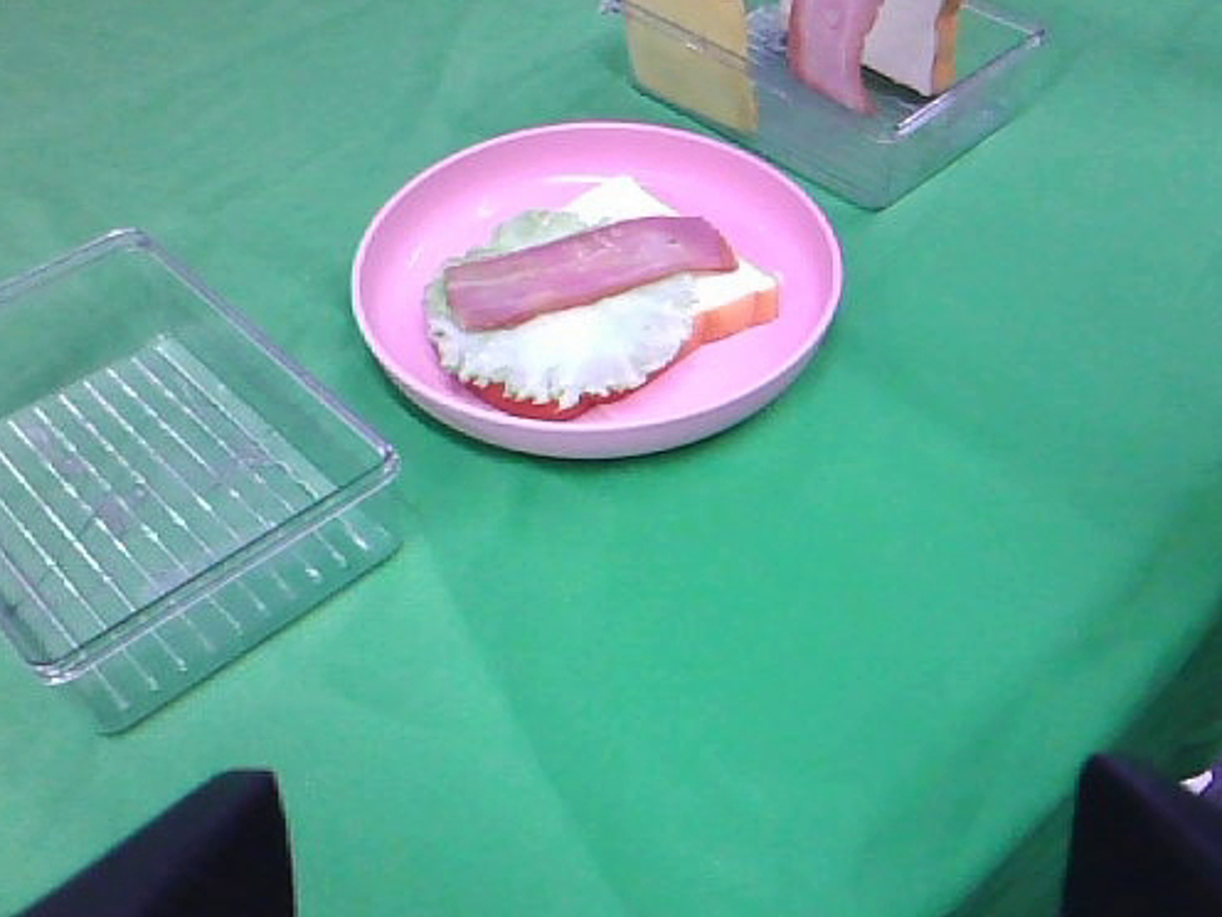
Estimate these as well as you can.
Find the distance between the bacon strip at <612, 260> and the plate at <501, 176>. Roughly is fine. 0.10 m
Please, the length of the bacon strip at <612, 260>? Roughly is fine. 0.12 m
